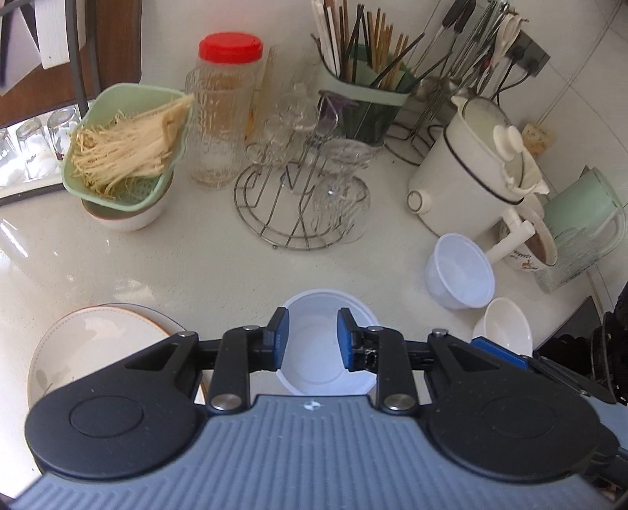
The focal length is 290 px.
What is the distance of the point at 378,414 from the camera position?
0.06 metres

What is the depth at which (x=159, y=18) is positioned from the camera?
28.1 cm

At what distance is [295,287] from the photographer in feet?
1.12

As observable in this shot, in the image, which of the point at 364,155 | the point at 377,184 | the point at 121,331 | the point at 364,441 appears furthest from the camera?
the point at 377,184

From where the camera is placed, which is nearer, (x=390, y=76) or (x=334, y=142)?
(x=334, y=142)

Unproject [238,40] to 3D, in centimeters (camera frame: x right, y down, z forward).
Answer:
(-10.4, -28.7, 32.5)

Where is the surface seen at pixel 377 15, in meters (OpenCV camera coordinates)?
(0.092, -0.338, 0.323)

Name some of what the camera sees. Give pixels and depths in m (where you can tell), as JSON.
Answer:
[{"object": "chopstick holder", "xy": [365, 102], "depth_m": 0.418}, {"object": "wire glass rack", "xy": [291, 212]}, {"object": "counter", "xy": [157, 267], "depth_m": 0.303}, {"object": "cream ceramic bowl", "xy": [504, 326], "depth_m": 0.384}, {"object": "white plastic bowl", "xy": [314, 365], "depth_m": 0.296}, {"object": "red-lidded jar", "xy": [222, 114], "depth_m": 0.324}]

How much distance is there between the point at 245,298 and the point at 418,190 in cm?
30.0

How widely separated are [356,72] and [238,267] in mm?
327

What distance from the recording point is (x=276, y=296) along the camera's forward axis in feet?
1.08

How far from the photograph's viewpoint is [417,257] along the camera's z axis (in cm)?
42.0

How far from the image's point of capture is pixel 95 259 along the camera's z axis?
0.920ft

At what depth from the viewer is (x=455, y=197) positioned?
1.289 feet

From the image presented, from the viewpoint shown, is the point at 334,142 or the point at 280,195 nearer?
the point at 334,142

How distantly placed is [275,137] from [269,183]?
0.266ft

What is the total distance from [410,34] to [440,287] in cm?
44.3

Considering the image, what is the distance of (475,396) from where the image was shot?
57 mm
